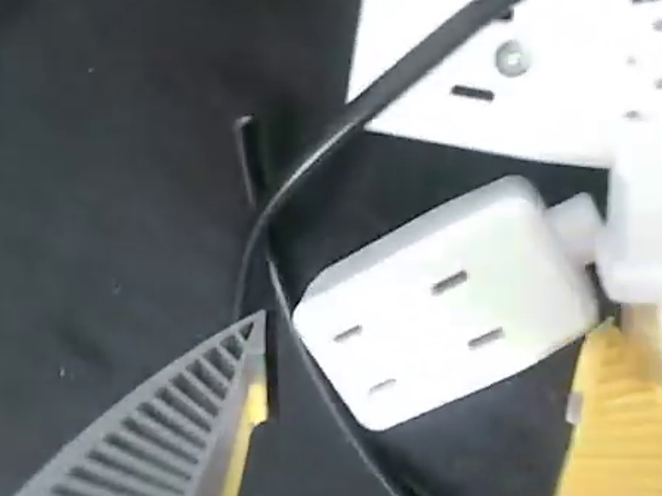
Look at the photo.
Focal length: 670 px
measured depth of the white outlet socket near (444, 304) (m):
0.12
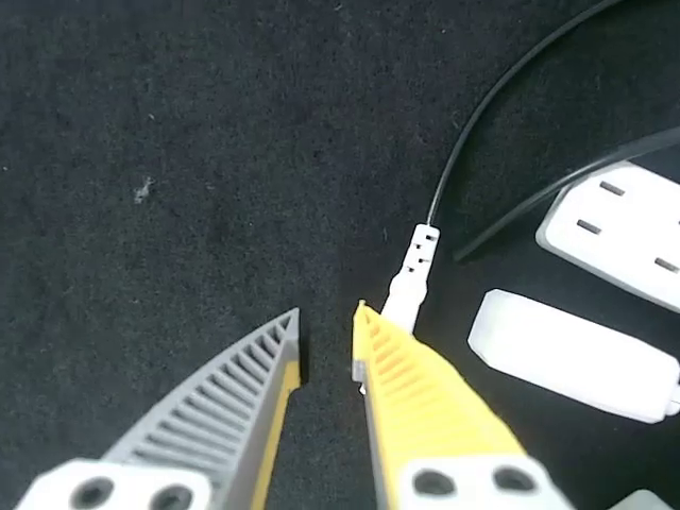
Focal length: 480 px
measured depth of the small white plug near (409, 278) (m):
0.14
